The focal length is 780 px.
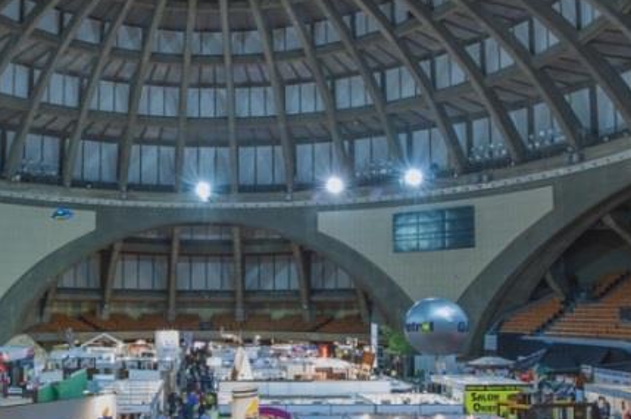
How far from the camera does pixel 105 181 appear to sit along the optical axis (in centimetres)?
4313

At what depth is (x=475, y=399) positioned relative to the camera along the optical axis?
22.2 meters

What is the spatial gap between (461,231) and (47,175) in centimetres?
2165

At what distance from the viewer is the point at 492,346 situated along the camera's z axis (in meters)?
40.1

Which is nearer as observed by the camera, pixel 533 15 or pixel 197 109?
pixel 533 15

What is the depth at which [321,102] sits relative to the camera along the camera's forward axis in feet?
139

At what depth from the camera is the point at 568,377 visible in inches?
1265

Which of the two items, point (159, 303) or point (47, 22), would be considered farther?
point (159, 303)

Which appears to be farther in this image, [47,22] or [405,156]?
[405,156]

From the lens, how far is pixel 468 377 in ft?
85.2

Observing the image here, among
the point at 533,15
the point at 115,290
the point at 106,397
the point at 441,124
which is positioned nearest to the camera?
the point at 106,397

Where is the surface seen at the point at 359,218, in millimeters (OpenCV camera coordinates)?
(2196, 518, 42055)

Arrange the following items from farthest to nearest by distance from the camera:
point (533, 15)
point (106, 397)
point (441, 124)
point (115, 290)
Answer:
point (115, 290) → point (441, 124) → point (533, 15) → point (106, 397)

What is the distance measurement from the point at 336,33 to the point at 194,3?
7.29 meters

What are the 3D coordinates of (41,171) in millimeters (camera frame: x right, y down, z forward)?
(-14801, -2084, 41070)

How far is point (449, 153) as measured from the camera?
4082cm

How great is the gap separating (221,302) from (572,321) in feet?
70.7

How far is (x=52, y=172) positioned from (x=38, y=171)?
79 cm

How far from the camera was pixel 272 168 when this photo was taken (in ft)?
148

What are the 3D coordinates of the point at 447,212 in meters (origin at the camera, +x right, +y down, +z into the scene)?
(6.39, 0.21, 40.07)

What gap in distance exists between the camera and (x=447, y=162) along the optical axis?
4195 cm

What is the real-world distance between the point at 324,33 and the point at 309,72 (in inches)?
107

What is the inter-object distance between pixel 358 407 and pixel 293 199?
2323 centimetres
